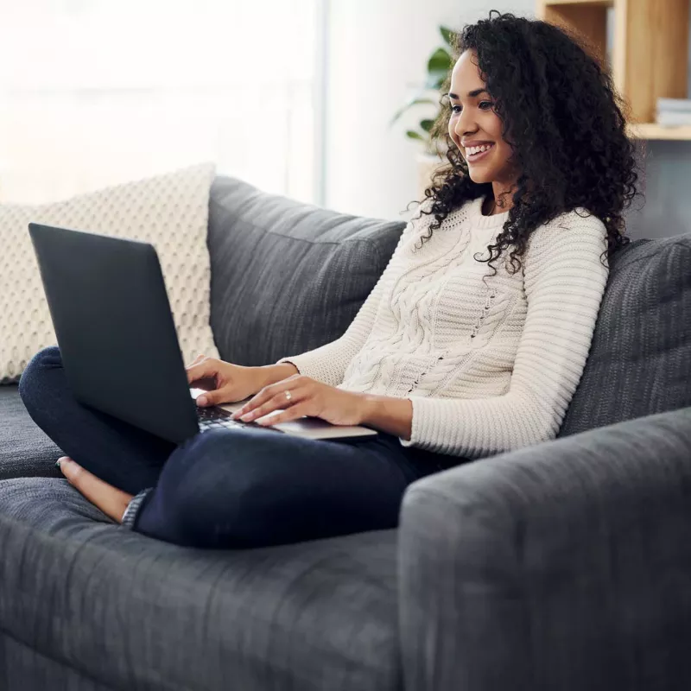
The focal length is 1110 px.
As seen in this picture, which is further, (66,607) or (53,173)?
(53,173)

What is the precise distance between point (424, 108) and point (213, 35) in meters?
0.78

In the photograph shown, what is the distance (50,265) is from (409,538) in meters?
0.72

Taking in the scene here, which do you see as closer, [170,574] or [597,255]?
[170,574]

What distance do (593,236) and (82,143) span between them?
2.42 metres

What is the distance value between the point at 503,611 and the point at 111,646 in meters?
0.51

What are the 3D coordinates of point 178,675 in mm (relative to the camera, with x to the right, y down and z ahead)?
(-187, 369, 1240)

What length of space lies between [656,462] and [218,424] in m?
0.62

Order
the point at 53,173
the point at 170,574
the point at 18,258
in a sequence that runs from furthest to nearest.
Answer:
the point at 53,173, the point at 18,258, the point at 170,574

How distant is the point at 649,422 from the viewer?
4.17 feet

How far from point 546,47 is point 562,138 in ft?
0.48

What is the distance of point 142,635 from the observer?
4.18ft

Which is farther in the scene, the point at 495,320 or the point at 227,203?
the point at 227,203

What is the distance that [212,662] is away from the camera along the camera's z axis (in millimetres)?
1205

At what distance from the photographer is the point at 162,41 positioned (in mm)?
3734

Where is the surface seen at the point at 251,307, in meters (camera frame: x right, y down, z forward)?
(-0.19, -0.08, 2.26)

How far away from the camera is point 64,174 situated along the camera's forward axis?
3572 mm

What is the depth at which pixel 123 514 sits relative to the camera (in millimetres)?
1478

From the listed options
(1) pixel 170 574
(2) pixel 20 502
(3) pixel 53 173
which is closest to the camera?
(1) pixel 170 574

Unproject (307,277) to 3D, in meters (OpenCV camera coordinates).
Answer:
(-0.07, -0.13, 2.15)

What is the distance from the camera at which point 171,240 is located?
2412mm

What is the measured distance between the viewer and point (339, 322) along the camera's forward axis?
2090 millimetres

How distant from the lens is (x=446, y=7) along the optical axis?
141 inches
